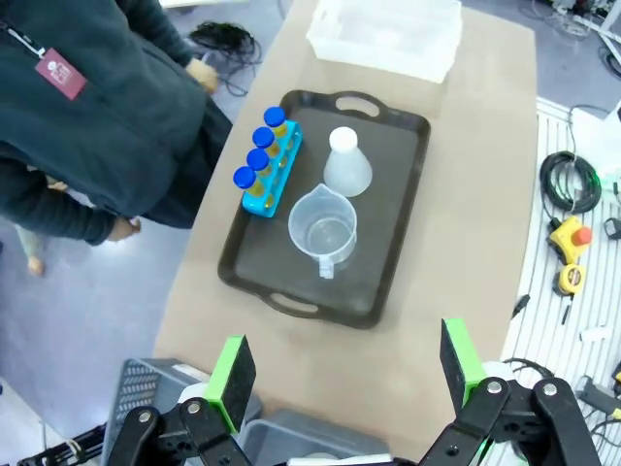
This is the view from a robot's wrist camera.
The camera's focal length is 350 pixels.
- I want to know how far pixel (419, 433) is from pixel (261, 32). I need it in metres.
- 2.120 m
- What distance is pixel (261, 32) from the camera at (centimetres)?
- 185.7 cm
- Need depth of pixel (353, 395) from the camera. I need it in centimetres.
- 54.0 cm
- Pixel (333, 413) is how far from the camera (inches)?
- 21.2 in
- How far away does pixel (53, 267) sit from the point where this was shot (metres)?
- 1.750 m
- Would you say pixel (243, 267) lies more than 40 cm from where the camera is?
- yes
